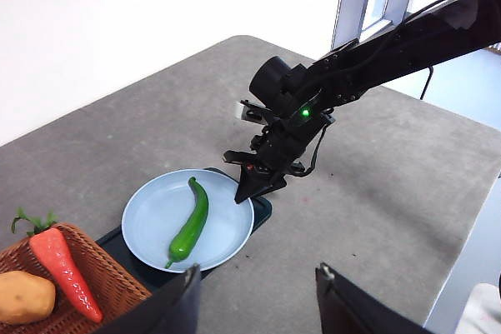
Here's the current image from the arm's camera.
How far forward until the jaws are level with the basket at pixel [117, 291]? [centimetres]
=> 29
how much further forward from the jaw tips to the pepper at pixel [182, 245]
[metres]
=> 0.38
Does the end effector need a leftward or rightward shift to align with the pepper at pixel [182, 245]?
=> left
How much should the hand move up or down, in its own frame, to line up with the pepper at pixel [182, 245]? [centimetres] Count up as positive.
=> -18
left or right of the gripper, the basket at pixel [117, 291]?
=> left
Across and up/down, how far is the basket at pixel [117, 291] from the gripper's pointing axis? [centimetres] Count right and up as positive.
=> (-18, -20)
